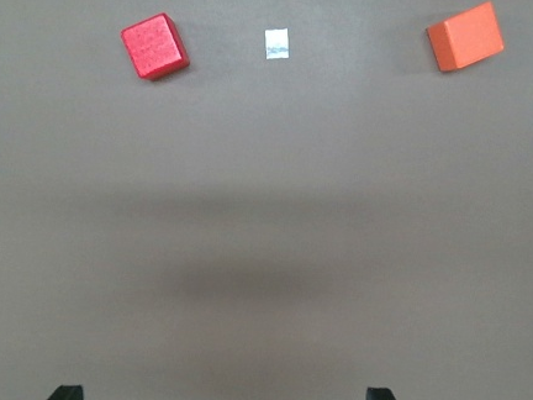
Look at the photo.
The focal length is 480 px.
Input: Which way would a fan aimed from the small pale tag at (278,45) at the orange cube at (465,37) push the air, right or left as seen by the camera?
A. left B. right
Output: B
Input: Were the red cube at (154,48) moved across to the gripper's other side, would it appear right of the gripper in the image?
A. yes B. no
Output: A
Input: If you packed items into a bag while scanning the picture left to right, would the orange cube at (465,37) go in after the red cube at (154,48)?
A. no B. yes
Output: B
